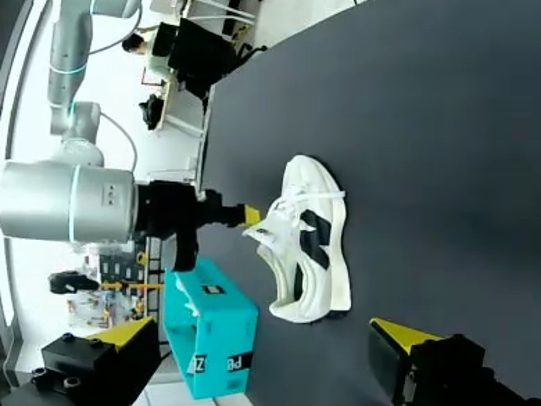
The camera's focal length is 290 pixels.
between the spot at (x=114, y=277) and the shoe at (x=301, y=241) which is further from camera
spot at (x=114, y=277)
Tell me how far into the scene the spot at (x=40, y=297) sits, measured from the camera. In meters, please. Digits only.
2.699
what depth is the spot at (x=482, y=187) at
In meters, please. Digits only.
0.277
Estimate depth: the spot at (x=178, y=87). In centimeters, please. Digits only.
274.2
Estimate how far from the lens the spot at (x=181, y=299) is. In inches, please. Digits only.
39.1
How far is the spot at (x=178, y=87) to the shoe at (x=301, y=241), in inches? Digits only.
109.8
